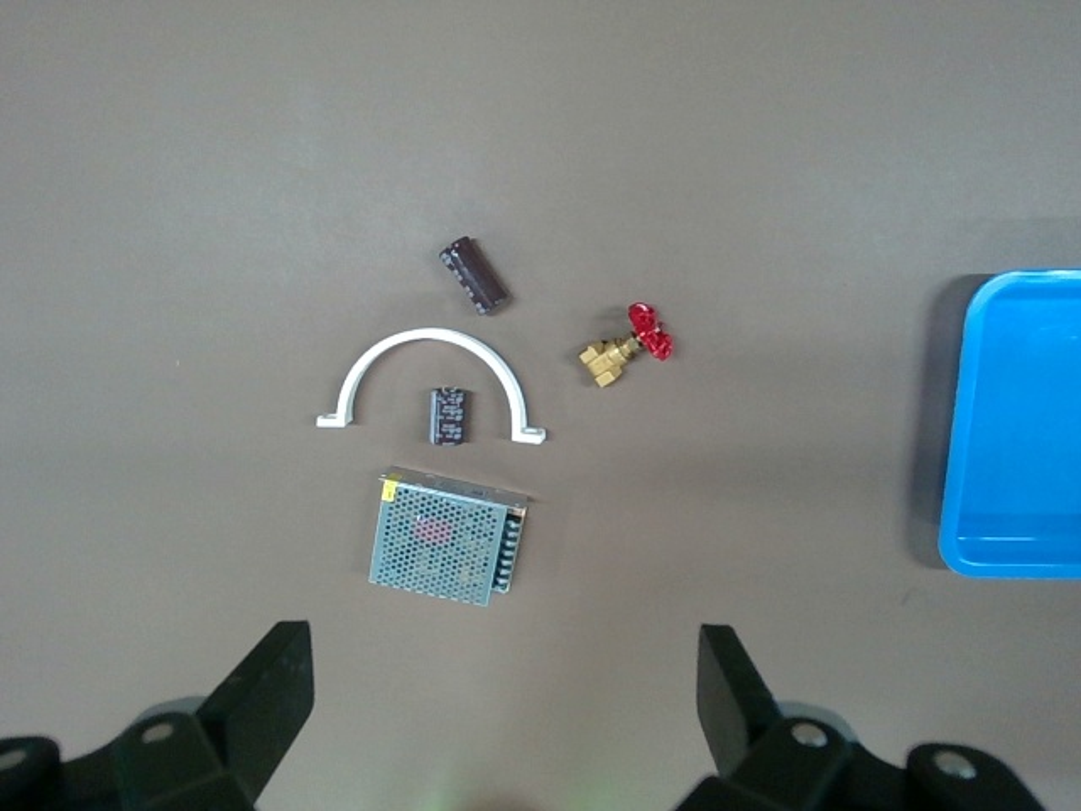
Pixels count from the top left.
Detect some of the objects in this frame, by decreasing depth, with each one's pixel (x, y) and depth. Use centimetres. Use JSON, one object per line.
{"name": "blue plastic tray", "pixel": [1012, 504], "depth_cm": 58.2}
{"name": "metal power supply", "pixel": [436, 536], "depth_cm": 57.4}
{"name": "white curved handle", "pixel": [521, 431], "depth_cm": 56.5}
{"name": "black cylindrical capacitor", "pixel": [450, 404], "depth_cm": 56.3}
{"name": "brass valve", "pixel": [605, 360], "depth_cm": 54.9}
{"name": "black cylindrical capacitor", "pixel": [463, 257], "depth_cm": 54.0}

